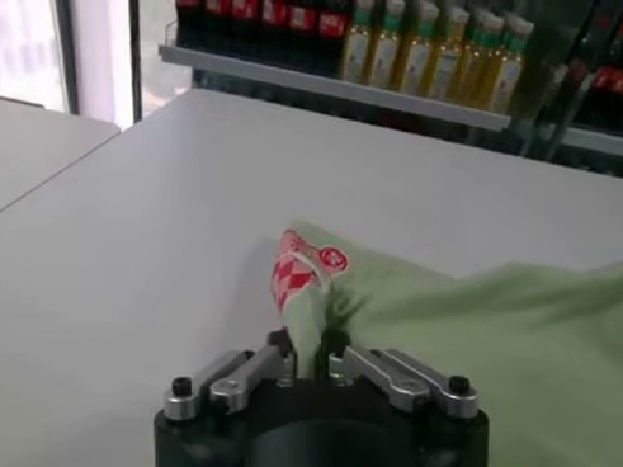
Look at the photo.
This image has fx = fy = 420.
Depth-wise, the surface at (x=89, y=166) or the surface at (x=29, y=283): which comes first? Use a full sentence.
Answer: In the depth comparison of the surface at (x=89, y=166) and the surface at (x=29, y=283), the closer one is the surface at (x=29, y=283).
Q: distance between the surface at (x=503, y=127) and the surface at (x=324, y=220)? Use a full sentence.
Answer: The real-world distance between the surface at (x=503, y=127) and the surface at (x=324, y=220) is approximately 86.9 cm.
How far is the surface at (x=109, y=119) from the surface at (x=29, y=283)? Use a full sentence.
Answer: A straight line from the surface at (x=109, y=119) to the surface at (x=29, y=283) would be 186.2 cm long.
